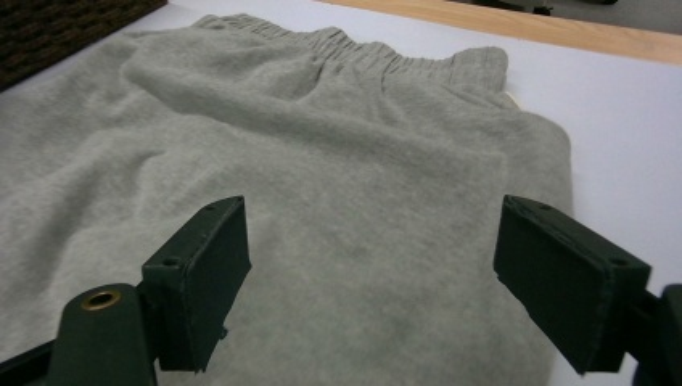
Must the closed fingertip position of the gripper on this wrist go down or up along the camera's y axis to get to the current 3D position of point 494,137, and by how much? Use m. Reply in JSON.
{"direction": "up", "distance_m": 0.044}

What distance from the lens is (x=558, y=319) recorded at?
7.8 cm

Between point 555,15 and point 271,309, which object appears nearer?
point 271,309

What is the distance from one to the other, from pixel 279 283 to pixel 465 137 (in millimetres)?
146

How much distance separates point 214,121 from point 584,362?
24.5 centimetres

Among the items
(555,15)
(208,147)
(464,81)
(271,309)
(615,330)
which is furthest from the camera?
(555,15)

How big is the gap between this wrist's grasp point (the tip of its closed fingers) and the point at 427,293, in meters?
0.074

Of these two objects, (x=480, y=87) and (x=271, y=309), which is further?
(x=480, y=87)

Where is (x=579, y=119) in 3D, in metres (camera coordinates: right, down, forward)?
(0.166, -0.051, 0.239)

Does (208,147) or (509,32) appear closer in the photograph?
(208,147)

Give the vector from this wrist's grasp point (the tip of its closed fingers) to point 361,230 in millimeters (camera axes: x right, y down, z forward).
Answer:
(3, 12, 79)

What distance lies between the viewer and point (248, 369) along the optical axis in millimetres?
150

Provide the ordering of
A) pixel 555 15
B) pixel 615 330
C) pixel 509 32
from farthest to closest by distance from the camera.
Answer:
1. pixel 555 15
2. pixel 509 32
3. pixel 615 330

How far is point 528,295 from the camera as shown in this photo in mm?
88

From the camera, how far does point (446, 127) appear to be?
9.02 inches

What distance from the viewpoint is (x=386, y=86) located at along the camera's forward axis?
0.267 meters

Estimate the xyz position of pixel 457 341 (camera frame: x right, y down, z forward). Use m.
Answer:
(0.051, 0.064, 0.149)

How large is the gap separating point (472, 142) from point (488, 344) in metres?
0.123

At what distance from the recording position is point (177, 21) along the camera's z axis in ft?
1.306

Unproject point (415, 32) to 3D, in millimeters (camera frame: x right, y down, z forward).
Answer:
(73, -154, 332)

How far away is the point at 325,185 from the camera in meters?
0.210

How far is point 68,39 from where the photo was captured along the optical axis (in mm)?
358

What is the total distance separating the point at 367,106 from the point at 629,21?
1.732 m

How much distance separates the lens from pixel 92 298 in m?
0.064

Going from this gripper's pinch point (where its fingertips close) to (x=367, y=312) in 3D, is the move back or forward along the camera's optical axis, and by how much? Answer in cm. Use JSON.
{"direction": "forward", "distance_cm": 4.9}

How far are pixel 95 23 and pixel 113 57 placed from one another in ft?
0.430

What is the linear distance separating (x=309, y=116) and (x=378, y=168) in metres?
0.063
